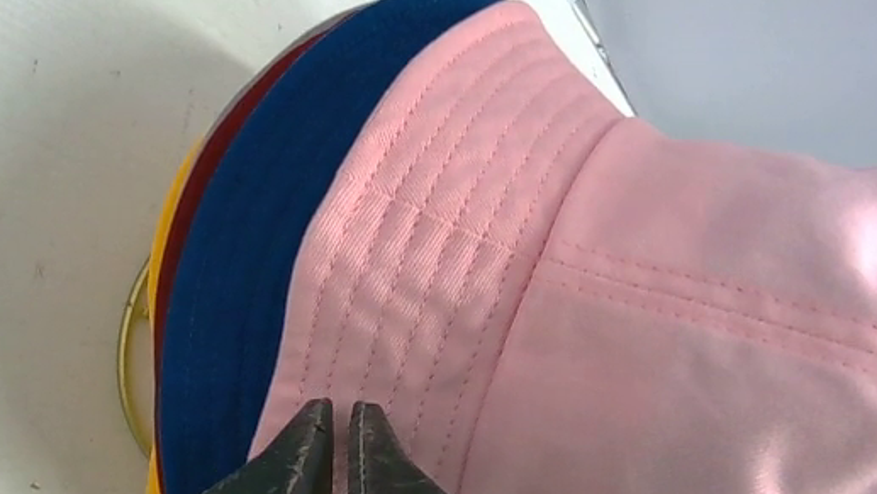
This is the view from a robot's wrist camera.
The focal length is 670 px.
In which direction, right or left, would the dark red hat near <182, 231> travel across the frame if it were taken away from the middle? Left
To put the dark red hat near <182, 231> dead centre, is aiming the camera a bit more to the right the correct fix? No
